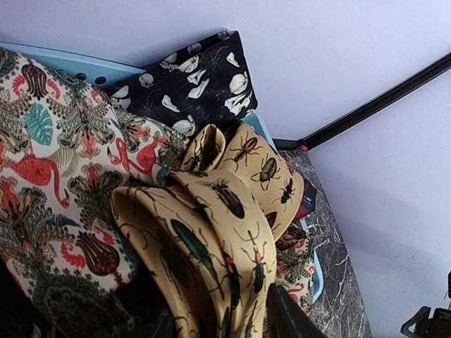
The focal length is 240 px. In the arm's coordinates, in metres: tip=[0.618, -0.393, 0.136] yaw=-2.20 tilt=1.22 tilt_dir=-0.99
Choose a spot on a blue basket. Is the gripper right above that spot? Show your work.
Blue basket: pixel (101, 72)
Spot straight below the gripper: (211, 299)
Gap right in the picture ≈ -0.083 m
Gap up in the picture ≈ 0.120 m
Picture right, in the arm's axes = (cos(yaw), sin(yaw)) = (cos(-2.20), sin(-2.20)) = (-0.589, -0.808)
Picture up, in the arm's axes = (-sin(yaw), cos(yaw)) = (0.808, -0.589)
Move = gap right * picture right + gap up * picture up = -0.083 * (-0.589, -0.808) + 0.120 * (0.808, -0.589) = (0.146, -0.004) m
Target = tip + move = (0.618, -0.393) + (0.146, -0.004) = (0.764, -0.397) m
Distance to move = sqrt(0.146^2 + (-0.004)^2) = 0.146 m
Lined up (within 0.02 m)? 0.146 >= 0.02, so no
